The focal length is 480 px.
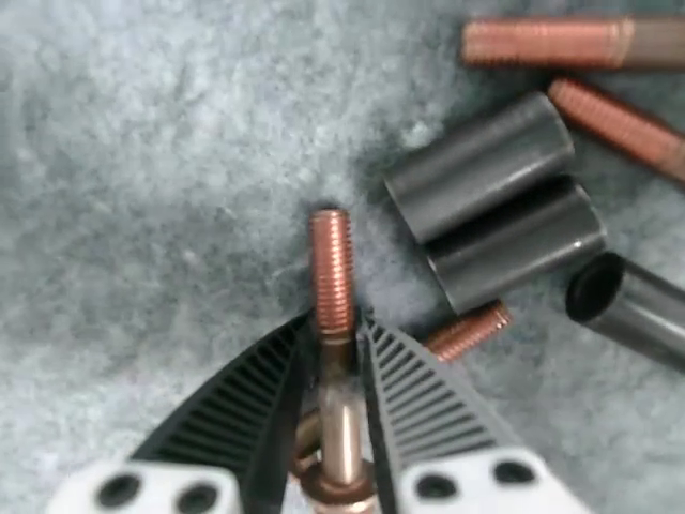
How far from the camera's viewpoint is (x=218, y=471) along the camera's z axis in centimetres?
7.5

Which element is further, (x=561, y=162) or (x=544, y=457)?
(x=544, y=457)

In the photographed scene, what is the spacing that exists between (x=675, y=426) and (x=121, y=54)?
0.570ft

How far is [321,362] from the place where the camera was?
12.1 cm

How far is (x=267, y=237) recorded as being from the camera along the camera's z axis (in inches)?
4.81

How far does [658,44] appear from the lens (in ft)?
0.297

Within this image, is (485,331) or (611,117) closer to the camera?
(611,117)

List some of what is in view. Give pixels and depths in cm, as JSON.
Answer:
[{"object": "copper bolt", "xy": [331, 257], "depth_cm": 11.7}]

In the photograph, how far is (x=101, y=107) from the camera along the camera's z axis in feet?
0.374

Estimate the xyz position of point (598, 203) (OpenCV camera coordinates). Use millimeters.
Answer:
(61, -13, 116)

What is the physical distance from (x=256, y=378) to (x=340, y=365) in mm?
23

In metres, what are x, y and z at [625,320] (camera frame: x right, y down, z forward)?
(0.065, 0.015, 0.111)

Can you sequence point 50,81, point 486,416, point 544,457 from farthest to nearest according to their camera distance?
point 544,457 > point 50,81 > point 486,416

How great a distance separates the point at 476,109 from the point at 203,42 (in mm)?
63

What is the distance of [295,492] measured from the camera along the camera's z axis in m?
0.151

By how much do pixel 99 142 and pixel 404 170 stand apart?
73 millimetres

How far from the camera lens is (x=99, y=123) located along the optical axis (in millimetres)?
115

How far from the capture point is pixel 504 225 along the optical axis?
0.108 m
